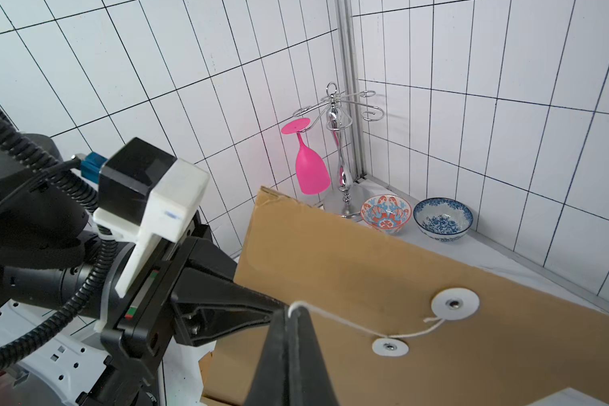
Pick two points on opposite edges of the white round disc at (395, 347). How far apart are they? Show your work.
Actual size ≈ 2.4 cm
Endpoints: (372, 346), (408, 348)
Apparent size = √((408 − 372)² + (348 − 346)²) = 36 px
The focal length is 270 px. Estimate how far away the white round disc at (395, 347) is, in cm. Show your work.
Depth = focal length × actual size ÷ apparent size = 270 × 2.4 ÷ 36 = 18.0 cm
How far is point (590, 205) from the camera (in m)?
0.426
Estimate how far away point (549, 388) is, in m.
0.173
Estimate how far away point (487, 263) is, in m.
0.557
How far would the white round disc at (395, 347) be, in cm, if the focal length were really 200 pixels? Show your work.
Depth = focal length × actual size ÷ apparent size = 200 × 2.4 ÷ 36 = 13.3 cm
